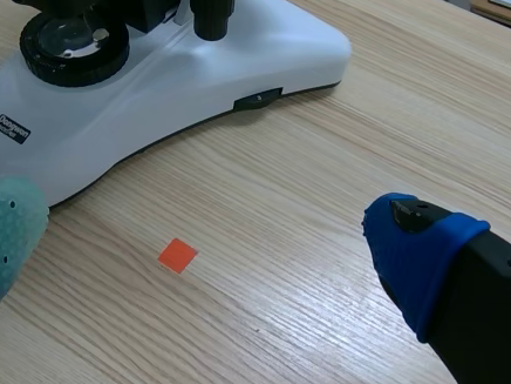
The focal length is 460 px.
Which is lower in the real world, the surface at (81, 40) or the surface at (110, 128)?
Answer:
surface at (110, 128)
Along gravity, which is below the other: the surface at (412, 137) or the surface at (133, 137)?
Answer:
surface at (412, 137)
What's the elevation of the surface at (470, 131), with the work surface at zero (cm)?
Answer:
0.0
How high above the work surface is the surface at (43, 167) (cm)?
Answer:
4.7
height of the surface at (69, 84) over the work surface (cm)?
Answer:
7.7
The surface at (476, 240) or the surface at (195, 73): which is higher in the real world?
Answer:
surface at (476, 240)
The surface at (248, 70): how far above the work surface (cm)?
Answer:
4.5
